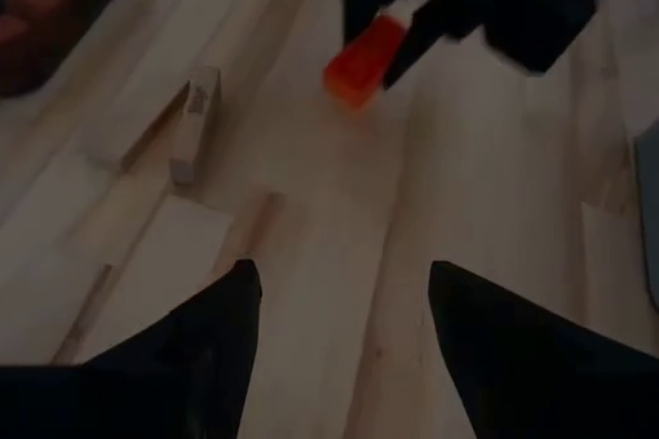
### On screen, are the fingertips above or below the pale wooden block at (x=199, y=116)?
below

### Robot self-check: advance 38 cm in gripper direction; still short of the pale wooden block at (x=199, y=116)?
no

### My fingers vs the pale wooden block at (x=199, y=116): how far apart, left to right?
left by 7.8 cm

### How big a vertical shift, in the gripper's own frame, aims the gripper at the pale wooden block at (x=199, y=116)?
up by 2.2 cm

